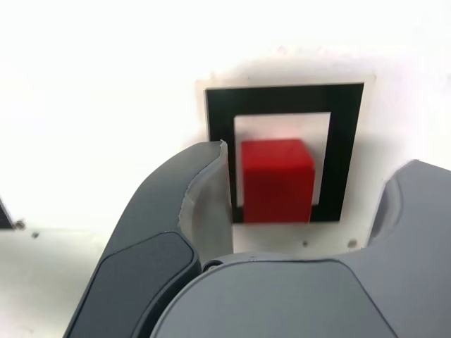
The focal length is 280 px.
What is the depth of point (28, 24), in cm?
15.8
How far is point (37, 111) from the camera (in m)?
0.18
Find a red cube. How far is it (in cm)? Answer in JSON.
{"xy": [277, 180], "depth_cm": 15.7}
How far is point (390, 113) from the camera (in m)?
0.17
